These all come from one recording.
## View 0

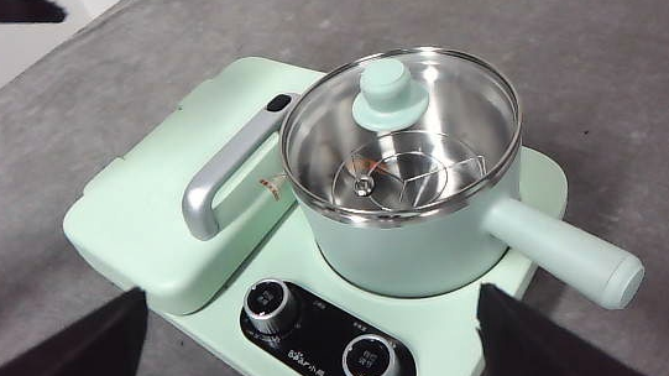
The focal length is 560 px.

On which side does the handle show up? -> left
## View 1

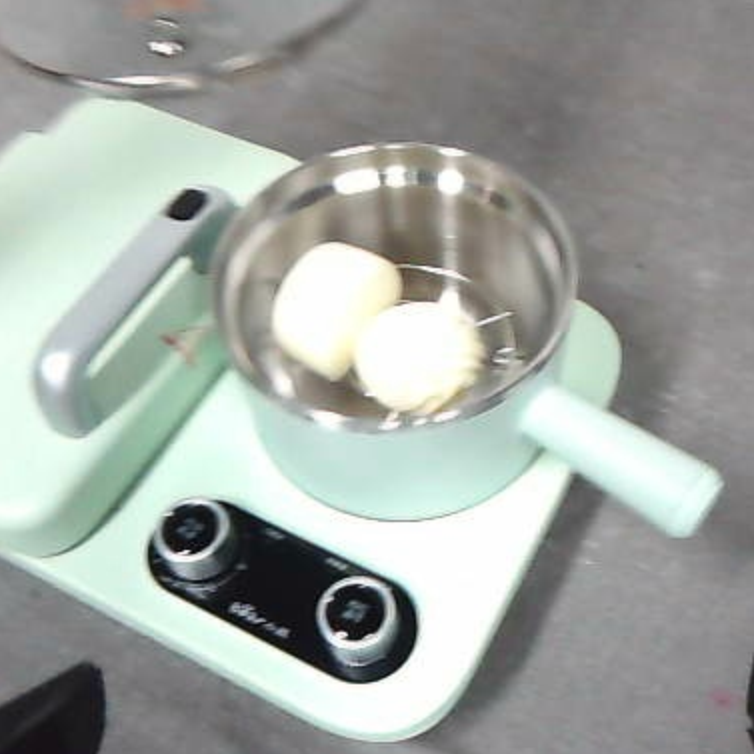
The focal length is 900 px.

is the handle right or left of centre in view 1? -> left
